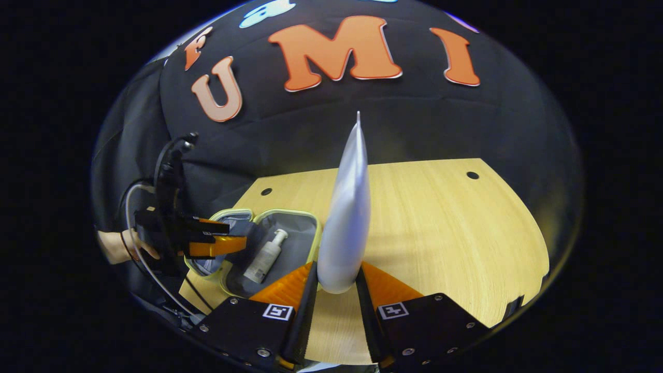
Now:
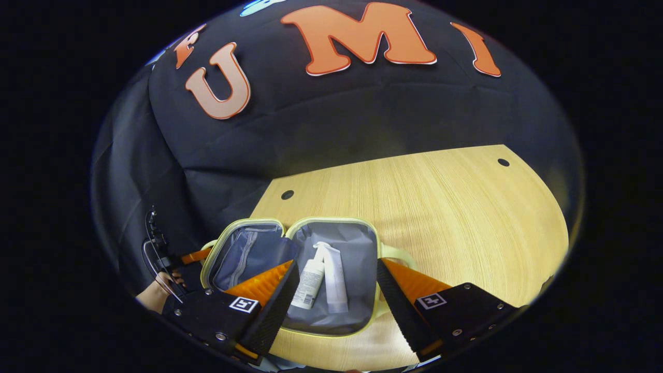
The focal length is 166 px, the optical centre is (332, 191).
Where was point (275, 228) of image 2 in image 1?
[248, 216]
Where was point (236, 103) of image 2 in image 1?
[231, 110]
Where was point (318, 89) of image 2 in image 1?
[295, 102]
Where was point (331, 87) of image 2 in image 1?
[306, 102]
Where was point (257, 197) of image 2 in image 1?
[242, 192]
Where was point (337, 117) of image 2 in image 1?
[310, 127]
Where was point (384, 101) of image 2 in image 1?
[350, 114]
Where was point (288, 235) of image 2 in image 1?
[255, 220]
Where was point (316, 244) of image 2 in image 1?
[276, 231]
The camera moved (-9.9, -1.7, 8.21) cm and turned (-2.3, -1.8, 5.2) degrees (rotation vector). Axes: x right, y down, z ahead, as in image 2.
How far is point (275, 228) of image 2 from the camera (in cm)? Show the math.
Same point in image 1: (248, 216)
Lens distortion: too large to triangulate
Depth: about 43.7 cm
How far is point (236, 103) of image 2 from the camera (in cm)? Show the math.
Same point in image 1: (231, 110)
Lens distortion: too large to triangulate
Depth: about 39.3 cm
